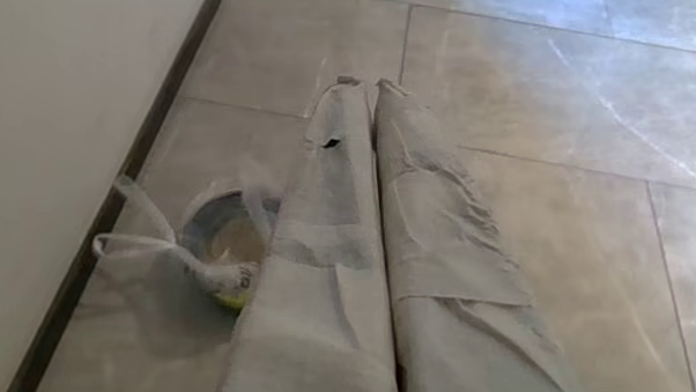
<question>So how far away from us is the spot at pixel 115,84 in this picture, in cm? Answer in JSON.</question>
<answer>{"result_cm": 98.4}</answer>
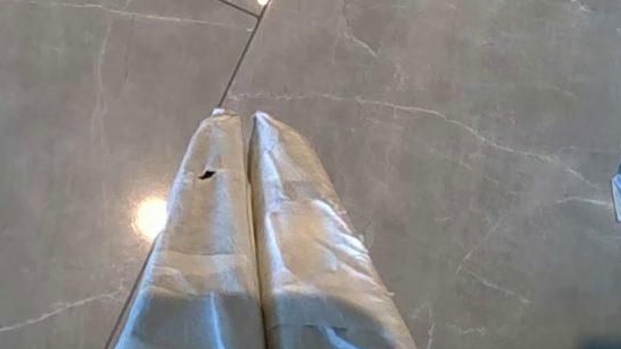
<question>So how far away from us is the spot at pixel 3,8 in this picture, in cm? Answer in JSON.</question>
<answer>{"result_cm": 71.7}</answer>
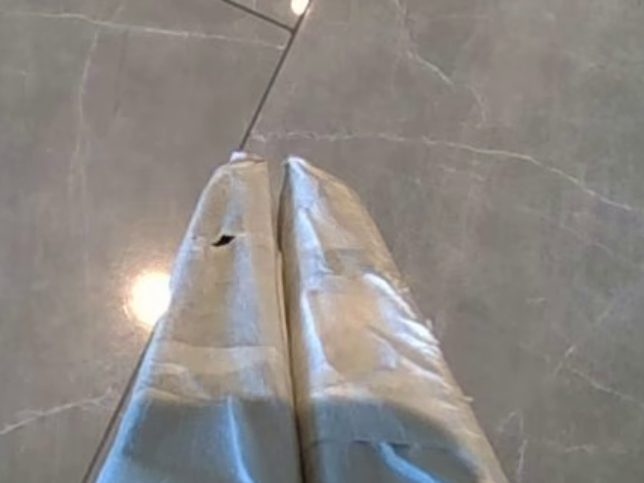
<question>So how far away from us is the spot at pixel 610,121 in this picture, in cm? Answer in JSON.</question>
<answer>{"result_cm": 81.9}</answer>
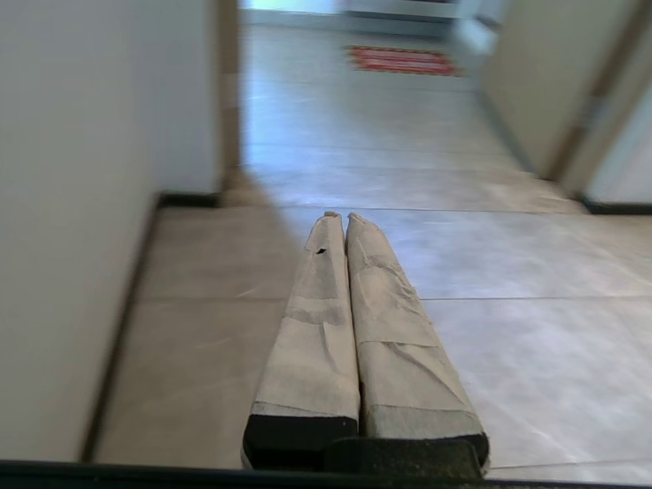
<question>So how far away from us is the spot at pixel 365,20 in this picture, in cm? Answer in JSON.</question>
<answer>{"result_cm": 289.2}</answer>
